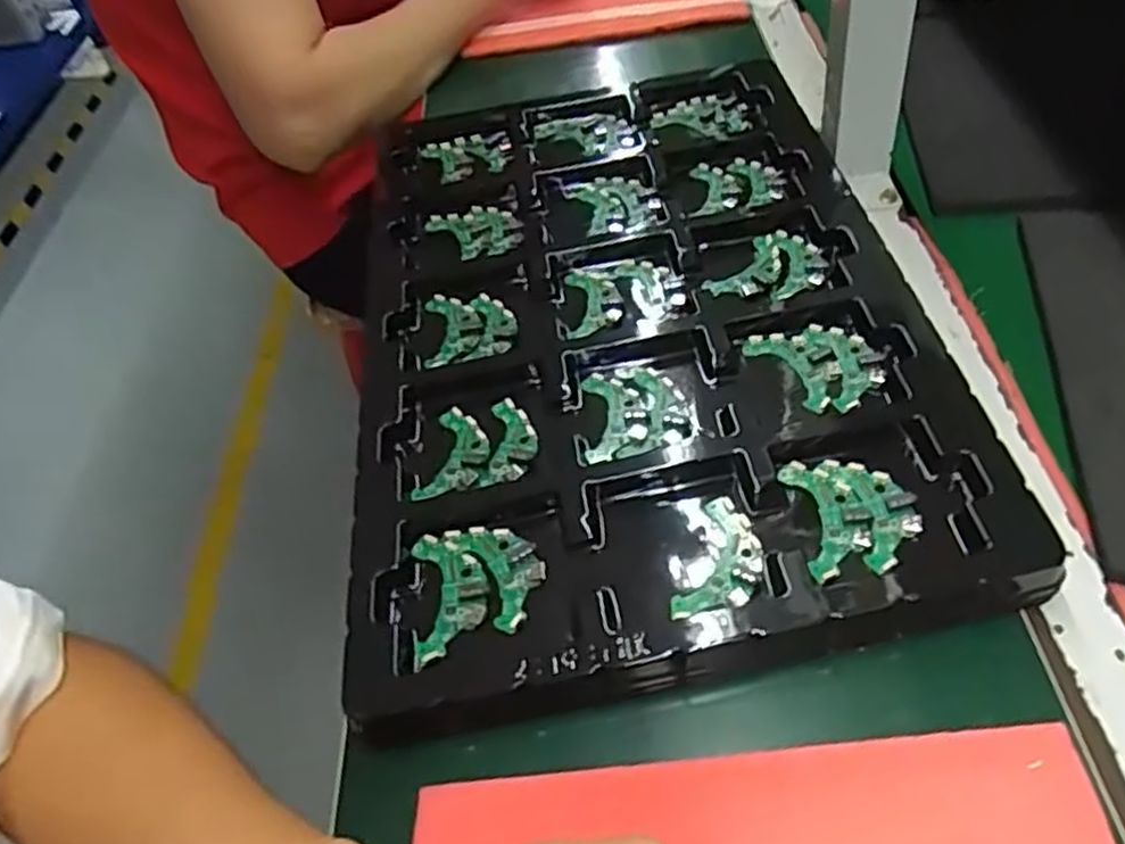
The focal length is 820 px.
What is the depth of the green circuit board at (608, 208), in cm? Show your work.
Edge pixels: (561, 190), (647, 190)
Real size ≈ 5.8 cm
Apparent size = 647 − 561 = 86 px
Distance from the camera = focal length × real size / apparent size = 820 × 5.8 / 86 = 55.3 cm
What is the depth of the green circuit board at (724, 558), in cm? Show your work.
Edge pixels: (724, 496), (690, 619)
Real size ≈ 5.6 cm
Apparent size = √((724 − 690)² + (619 − 496)²) = 128 px
Distance from the camera = focal length × real size / apparent size = 820 × 5.6 / 128 = 35.9 cm
